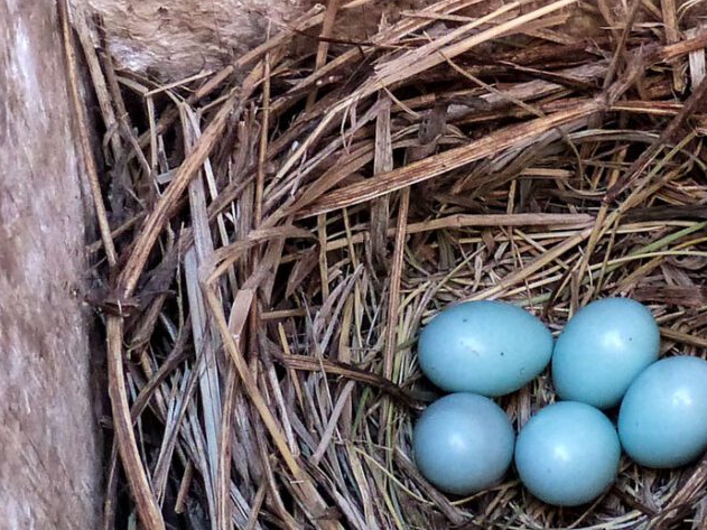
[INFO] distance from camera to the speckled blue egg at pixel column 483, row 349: 24.1 cm
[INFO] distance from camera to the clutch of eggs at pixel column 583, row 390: 24.7 cm
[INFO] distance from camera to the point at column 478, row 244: 25.7 cm
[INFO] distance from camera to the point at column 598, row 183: 25.3 cm
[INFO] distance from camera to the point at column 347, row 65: 23.0 cm
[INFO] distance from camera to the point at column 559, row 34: 23.5 cm
